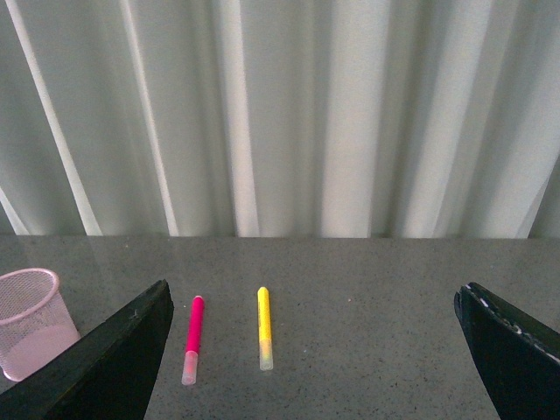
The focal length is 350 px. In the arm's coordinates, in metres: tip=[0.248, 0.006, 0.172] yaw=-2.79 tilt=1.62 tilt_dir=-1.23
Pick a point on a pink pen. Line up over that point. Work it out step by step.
Pink pen: at (195, 327)
Going straight down, the gripper lands: below the image
Gap right in the image ≈ -0.123 m
Gap up in the image ≈ 0.254 m
Image right, in the arm's axes = (cos(yaw), sin(yaw)) = (cos(-2.79), sin(-2.79)) = (-0.939, -0.344)
Image up, in the arm's axes = (-sin(yaw), cos(yaw)) = (0.344, -0.939)
Move = gap right * image right + gap up * image up = -0.123 * (-0.939, -0.344) + 0.254 * (0.344, -0.939) = (0.203, -0.196) m
New position = tip + move = (0.248, 0.006) + (0.203, -0.196) = (0.451, -0.190) m
Distance to move = sqrt(0.203^2 + (-0.196)^2) = 0.282 m
Lined up before moving (within 0.02 m)? 0.282 >= 0.02, so no
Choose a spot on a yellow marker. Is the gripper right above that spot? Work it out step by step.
Yellow marker: at (265, 334)
Going straight down, the gripper lands: below the image
Gap right in the image ≈ -0.033 m
Gap up in the image ≈ 0.244 m
Image right, in the arm's axes = (cos(yaw), sin(yaw)) = (cos(-2.79), sin(-2.79)) = (-0.939, -0.344)
Image up, in the arm's axes = (-sin(yaw), cos(yaw)) = (0.344, -0.939)
Move = gap right * image right + gap up * image up = -0.033 * (-0.939, -0.344) + 0.244 * (0.344, -0.939) = (0.115, -0.218) m
New position = tip + move = (0.248, 0.006) + (0.115, -0.218) = (0.363, -0.212) m
Distance to move = sqrt(0.115^2 + (-0.218)^2) = 0.246 m
Lined up (within 0.02 m)? 0.246 >= 0.02, so no
